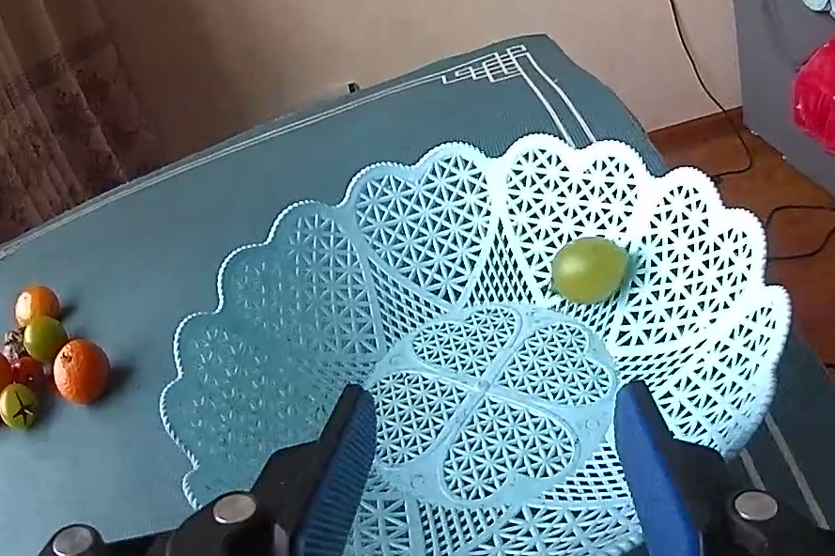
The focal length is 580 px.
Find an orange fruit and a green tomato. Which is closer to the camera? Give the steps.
Orange fruit: at (80, 367), depth ≈ 26.7 cm
Green tomato: at (592, 270), depth ≈ 23.0 cm
Comparison: 23.0 < 26.7
Answer: green tomato
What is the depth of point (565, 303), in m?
0.253
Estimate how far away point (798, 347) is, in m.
0.206
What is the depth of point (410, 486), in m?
0.190
